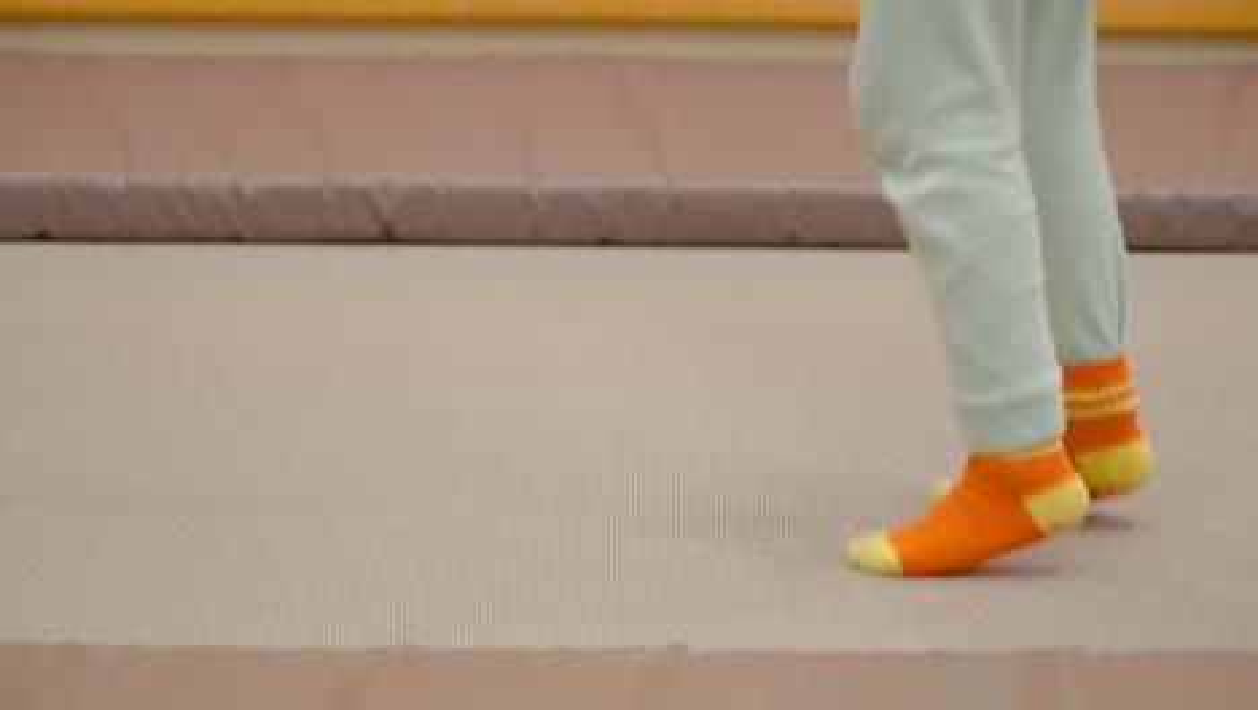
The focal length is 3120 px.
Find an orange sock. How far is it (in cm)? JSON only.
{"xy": [982, 515], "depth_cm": 236.3}
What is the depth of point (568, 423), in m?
2.807
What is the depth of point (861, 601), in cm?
234.4
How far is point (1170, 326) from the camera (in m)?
3.201
